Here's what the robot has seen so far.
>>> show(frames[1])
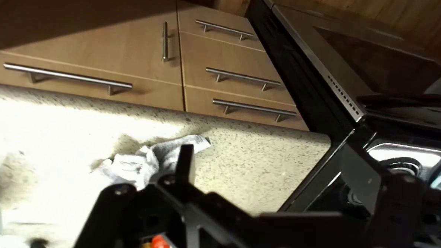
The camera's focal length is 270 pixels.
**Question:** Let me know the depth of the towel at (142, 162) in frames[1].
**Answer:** 50.2 cm

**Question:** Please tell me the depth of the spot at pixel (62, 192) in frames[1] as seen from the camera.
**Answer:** 55.1 cm

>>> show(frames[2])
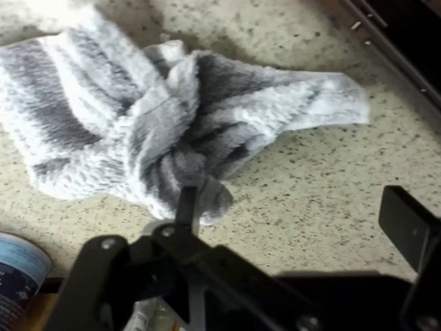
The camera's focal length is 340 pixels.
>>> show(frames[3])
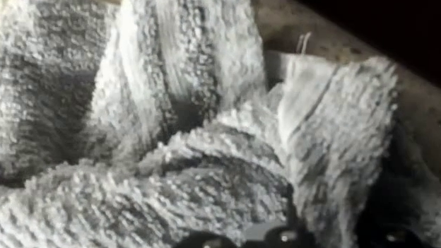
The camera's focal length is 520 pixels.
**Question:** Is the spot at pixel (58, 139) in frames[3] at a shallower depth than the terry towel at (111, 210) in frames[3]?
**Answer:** no

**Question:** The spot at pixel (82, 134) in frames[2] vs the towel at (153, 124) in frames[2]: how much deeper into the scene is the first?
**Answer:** 6.1 cm

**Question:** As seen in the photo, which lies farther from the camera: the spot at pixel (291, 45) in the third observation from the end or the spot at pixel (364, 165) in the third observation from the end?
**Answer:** the spot at pixel (291, 45) in the third observation from the end

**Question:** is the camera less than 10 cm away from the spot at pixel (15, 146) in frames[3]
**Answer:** no

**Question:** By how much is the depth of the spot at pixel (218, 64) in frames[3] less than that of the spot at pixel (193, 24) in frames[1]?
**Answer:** 73.9 cm

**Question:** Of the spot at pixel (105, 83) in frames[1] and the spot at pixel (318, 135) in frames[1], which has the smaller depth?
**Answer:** the spot at pixel (105, 83) in frames[1]

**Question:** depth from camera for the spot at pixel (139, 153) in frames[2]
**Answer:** 18.1 cm

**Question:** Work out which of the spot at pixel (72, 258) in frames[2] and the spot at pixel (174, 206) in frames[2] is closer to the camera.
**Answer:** the spot at pixel (174, 206) in frames[2]

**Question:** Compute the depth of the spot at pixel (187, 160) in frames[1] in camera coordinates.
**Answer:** 13.3 cm

